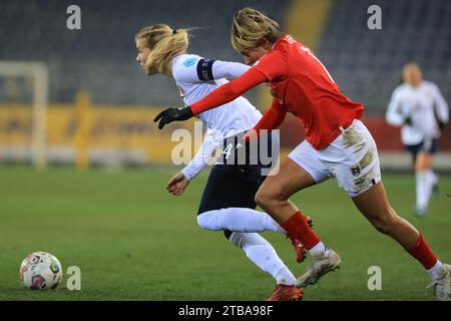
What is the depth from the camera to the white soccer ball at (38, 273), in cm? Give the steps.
Edge pixels: (19, 271), (63, 271)
Real size across the line of sight: about 32.9 cm
Size in pixels = 63 - 19 = 44 px
Focal length: about 1800 px
Distance from the camera = focal length * real size / size in pixels = 1800 * 32.9 / 44 = 1345.9 cm
